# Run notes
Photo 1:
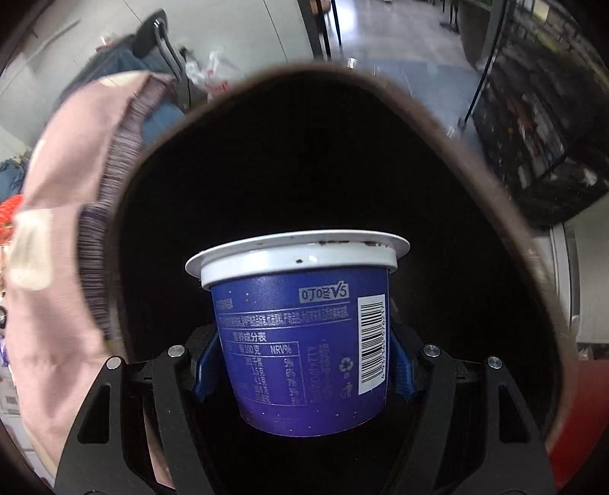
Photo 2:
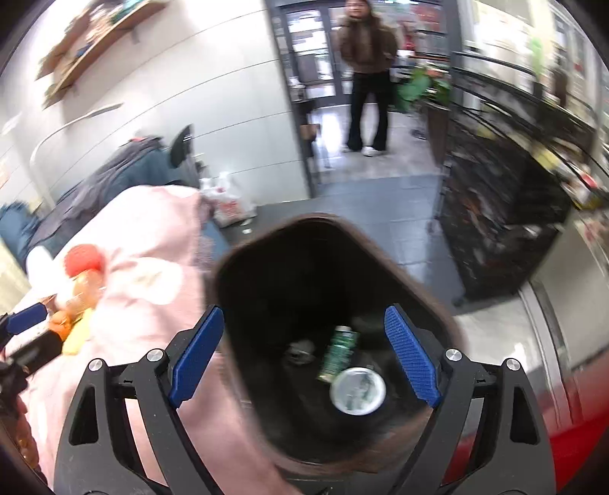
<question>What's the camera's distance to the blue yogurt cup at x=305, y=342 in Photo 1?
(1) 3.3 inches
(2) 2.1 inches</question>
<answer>2</answer>
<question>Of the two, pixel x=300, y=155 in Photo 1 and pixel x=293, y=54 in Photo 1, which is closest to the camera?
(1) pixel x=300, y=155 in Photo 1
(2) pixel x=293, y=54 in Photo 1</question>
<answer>1</answer>
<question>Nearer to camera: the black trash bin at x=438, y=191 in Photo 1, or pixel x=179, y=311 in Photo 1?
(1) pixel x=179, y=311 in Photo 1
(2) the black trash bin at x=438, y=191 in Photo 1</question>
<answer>2</answer>
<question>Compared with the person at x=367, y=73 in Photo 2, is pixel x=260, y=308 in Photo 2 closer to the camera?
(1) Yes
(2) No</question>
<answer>1</answer>
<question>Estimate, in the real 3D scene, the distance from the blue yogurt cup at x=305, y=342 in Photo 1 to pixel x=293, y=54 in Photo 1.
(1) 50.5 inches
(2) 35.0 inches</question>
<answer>1</answer>
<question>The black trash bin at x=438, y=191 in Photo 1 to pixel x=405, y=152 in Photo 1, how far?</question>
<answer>1.2 inches.</answer>
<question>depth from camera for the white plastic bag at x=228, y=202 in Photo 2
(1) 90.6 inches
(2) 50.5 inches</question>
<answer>2</answer>
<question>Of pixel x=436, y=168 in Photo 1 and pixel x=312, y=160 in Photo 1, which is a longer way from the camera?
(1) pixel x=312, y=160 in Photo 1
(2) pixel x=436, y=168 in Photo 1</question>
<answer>1</answer>
